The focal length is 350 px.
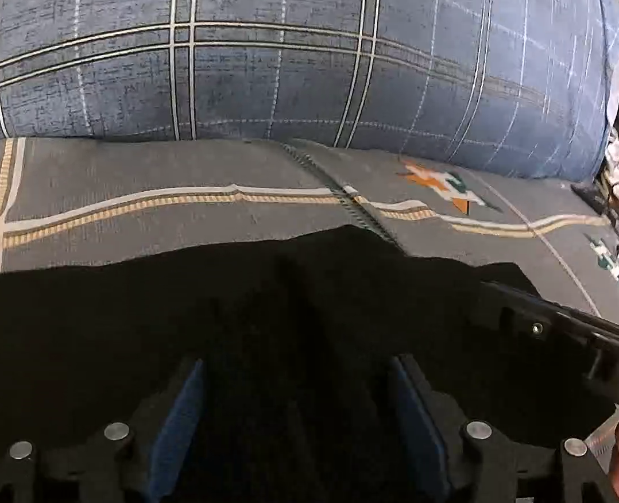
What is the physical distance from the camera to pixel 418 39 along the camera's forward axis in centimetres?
29.0

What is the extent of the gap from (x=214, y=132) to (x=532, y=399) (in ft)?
0.968

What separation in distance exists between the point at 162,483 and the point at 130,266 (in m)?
0.097

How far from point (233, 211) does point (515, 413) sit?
185 millimetres

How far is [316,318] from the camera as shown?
13.4 cm

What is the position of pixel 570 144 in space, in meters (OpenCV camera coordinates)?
(0.459, -0.194, 0.478)

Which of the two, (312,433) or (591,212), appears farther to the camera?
(591,212)

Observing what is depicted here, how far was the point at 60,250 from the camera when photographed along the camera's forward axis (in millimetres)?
152

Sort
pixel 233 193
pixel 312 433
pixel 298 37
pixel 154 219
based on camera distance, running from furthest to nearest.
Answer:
pixel 298 37 > pixel 233 193 > pixel 154 219 > pixel 312 433

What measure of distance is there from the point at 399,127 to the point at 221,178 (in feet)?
0.705

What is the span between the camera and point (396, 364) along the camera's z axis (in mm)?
107

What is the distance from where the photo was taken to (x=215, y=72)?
246 millimetres

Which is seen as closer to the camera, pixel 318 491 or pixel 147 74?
pixel 318 491

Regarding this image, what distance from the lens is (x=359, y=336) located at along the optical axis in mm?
132

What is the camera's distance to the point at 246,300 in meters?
0.137

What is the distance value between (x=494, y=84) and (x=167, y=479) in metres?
0.458

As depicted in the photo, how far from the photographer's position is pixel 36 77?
0.583 ft

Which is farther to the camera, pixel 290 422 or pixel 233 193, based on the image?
pixel 233 193

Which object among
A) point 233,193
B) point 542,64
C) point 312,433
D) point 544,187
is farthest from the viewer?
point 544,187

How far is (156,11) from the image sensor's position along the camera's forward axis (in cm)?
19.6

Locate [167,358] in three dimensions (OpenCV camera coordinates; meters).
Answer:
(-0.049, 0.036, 0.111)

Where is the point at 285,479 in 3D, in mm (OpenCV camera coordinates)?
(-7, 67, 89)

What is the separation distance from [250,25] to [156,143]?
0.120 metres
